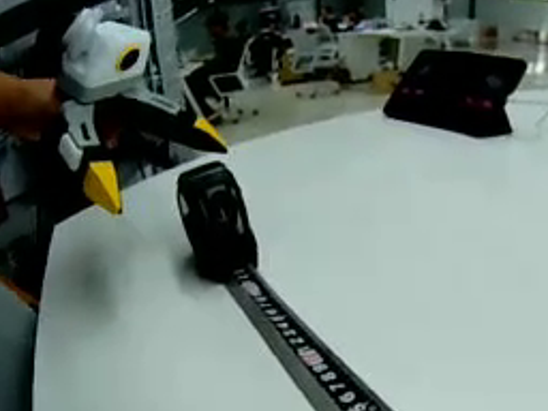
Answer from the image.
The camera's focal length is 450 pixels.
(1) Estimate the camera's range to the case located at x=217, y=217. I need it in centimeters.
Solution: roughly 37.3 centimeters
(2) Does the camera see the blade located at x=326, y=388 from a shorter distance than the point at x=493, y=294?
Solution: yes
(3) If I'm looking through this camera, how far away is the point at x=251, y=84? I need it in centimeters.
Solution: roughly 506.1 centimeters
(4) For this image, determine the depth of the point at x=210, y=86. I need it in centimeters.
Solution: roughly 457.0 centimeters
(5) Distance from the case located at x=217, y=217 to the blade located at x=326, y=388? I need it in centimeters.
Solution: roughly 18.8 centimeters
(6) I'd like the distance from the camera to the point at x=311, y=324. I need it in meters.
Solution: roughly 0.283 meters
